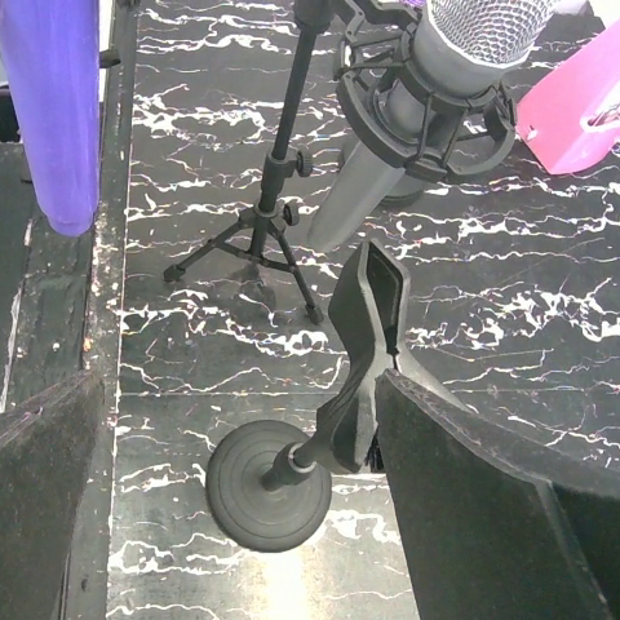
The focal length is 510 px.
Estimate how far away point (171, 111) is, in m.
0.614
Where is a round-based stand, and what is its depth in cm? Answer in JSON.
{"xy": [271, 522], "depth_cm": 42.9}
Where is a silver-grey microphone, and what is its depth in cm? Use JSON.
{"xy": [466, 44], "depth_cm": 20.4}
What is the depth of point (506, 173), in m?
0.624
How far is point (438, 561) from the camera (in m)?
0.101
